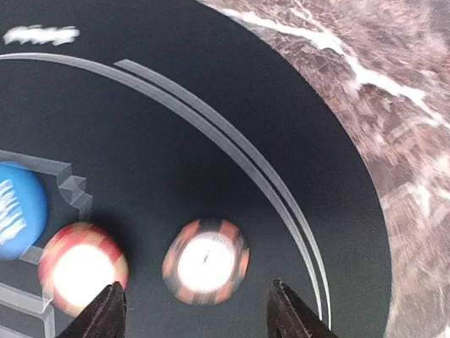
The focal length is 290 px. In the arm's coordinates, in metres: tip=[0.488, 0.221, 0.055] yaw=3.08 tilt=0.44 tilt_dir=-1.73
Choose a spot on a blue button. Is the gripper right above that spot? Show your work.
Blue button: at (7, 206)
Going straight down, the gripper lands at: (193, 261)
Error right in the image ≈ -0.100 m
Error up in the image ≈ 0.024 m
Image right, in the arm's axes = (cos(yaw), sin(yaw)) = (cos(3.08), sin(3.08)) = (-0.998, 0.062)
Image up, in the arm's axes = (-sin(yaw), cos(yaw)) = (-0.062, -0.998)
Move = error right · image right + error up · image up = -0.100 · (-0.998, 0.062) + 0.024 · (-0.062, -0.998) = (0.098, -0.030) m
Target = tip + move = (0.488, 0.221) + (0.098, -0.030) = (0.586, 0.191) m
Distance to move = √(0.098² + (-0.030)²) = 0.102 m
Lined up (within 0.02 m)? 0.102 ≥ 0.02, so no
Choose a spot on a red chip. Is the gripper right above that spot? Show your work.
Red chip: at (82, 261)
Going straight down, the gripper lands at: (193, 261)
Error right in the image ≈ -0.052 m
Error up in the image ≈ 0.002 m
Image right, in the arm's axes = (cos(yaw), sin(yaw)) = (cos(3.08), sin(3.08)) = (-0.998, 0.062)
Image up, in the arm's axes = (-sin(yaw), cos(yaw)) = (-0.062, -0.998)
Move = error right · image right + error up · image up = -0.052 · (-0.998, 0.062) + 0.002 · (-0.062, -0.998) = (0.052, -0.005) m
Target = tip + move = (0.488, 0.221) + (0.052, -0.005) = (0.540, 0.216) m
Distance to move = √(0.052² + (-0.005)²) = 0.052 m
Lined up (within 0.02 m)? 0.052 ≥ 0.02, so no
